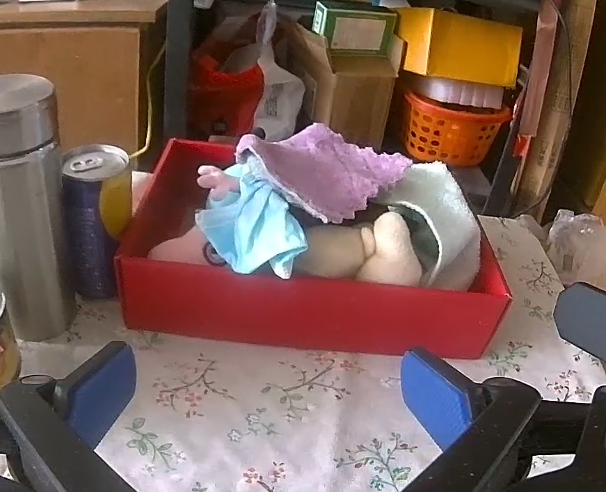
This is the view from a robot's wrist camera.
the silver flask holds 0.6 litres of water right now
I want the one farther from the camera, the purple cloth at pixel x=329, y=172 or the surface at x=170, y=480.

purple cloth at pixel x=329, y=172

what depth is the flask at pixel x=16, y=196 at
Answer in m.

0.276

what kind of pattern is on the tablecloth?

it has little sprigs of flowers and leaves printed on a pale background.

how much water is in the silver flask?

0.6 litres

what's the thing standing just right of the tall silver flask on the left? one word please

can

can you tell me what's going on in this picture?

a gripper is reaching over a table towards a red box holding a doll and some cloths, with a flask and a can off to the left and storage clutter behind.

What's the camera depth reading for the doll at pixel x=333, y=252? Answer in m.

0.350

